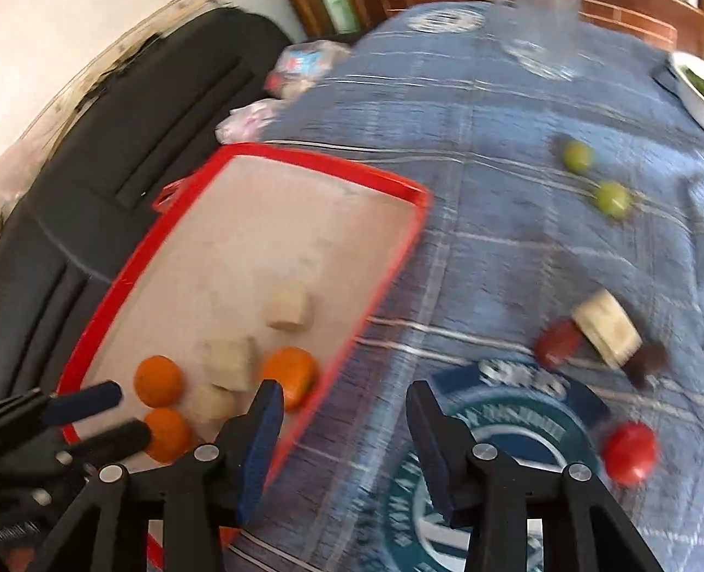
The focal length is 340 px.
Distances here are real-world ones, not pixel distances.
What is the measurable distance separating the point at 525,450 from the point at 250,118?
0.836 m

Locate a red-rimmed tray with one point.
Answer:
(383, 276)

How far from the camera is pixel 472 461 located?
71 mm

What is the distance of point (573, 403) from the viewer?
0.143 m

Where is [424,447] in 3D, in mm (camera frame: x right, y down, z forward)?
(22, 47, 89)

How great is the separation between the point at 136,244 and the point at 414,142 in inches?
30.41

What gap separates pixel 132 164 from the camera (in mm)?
714

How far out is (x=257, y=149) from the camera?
0.269m

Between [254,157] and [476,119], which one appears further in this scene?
[254,157]

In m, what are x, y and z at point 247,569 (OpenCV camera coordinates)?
(-0.061, 0.168, 0.139)

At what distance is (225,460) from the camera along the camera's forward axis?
7.1cm

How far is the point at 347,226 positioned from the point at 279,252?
0.173 ft

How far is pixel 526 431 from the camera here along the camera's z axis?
0.476 feet

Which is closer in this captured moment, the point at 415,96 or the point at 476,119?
the point at 476,119

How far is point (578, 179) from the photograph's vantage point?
0.671 feet

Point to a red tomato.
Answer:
[630,452]

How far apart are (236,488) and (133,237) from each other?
87.6 cm

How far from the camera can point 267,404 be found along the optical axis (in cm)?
9.8

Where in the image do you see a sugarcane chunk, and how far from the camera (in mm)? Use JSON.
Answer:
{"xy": [607, 328], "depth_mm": 132}

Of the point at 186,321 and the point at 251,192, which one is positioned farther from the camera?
the point at 251,192
